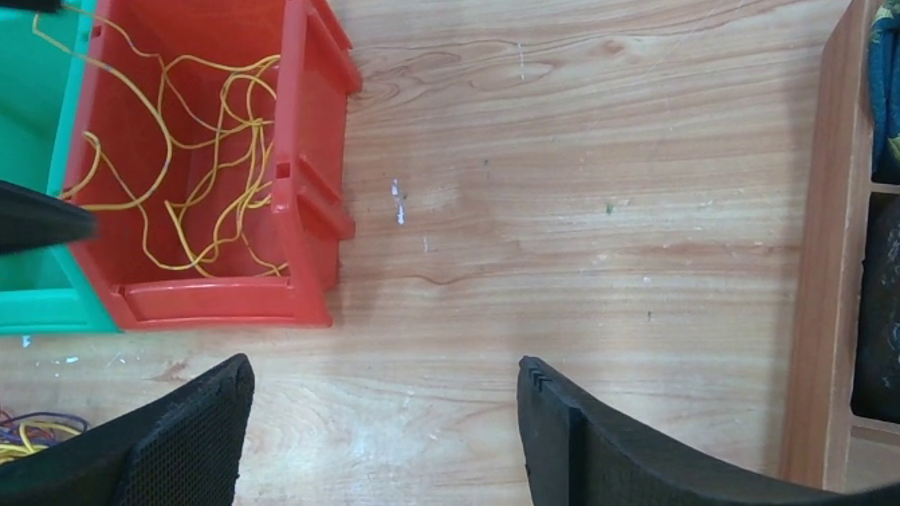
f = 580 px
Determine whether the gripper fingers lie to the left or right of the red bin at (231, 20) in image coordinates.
right

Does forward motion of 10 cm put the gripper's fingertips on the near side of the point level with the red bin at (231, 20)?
yes

